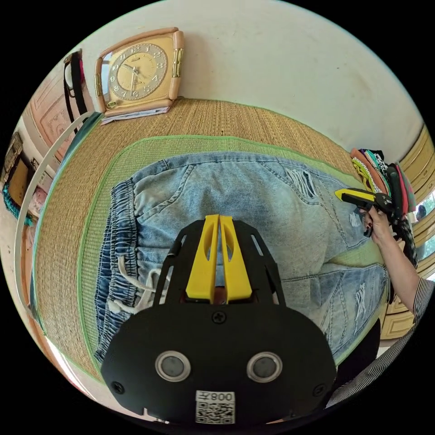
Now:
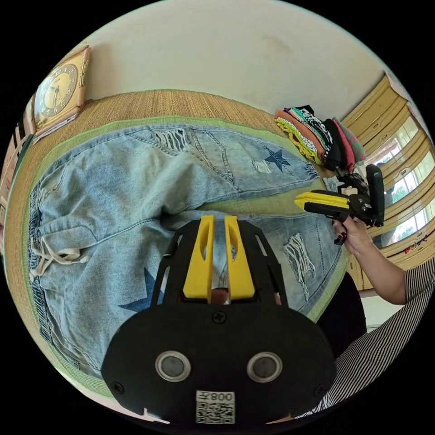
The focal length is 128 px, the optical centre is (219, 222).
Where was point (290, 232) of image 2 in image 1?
[360, 281]
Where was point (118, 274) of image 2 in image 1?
hidden
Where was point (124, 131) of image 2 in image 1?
[255, 156]
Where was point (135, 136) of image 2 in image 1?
[268, 167]
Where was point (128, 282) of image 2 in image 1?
hidden
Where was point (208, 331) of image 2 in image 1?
on the gripper
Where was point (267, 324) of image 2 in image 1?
on the gripper
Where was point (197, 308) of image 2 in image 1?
on the gripper
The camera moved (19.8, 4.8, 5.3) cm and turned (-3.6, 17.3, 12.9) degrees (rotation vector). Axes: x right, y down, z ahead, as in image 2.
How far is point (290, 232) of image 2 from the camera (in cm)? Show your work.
Match in image 1: (360, 281)
Lens distortion: too large to triangulate
Estimated depth: about 28.5 cm
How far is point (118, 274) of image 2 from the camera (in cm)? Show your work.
Match in image 1: hidden, so can't triangulate
Estimated depth: about 13.4 cm
